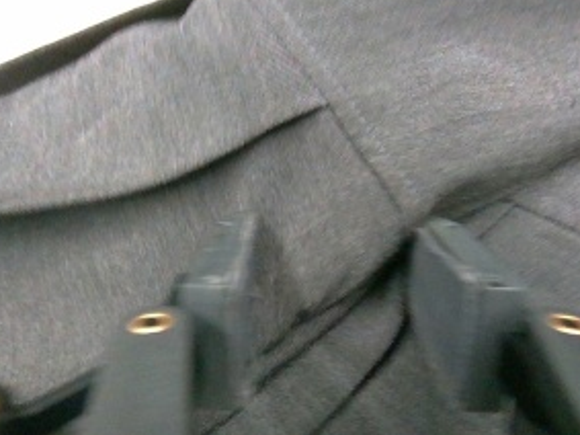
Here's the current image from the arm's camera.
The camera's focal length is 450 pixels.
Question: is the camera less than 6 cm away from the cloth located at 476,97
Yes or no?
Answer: no

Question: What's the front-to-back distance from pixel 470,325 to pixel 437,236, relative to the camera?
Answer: 2.1 cm

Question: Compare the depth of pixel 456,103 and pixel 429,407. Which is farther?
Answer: pixel 456,103

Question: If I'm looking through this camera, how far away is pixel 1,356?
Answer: 12.4 cm

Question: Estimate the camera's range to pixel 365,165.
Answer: 13.4 cm

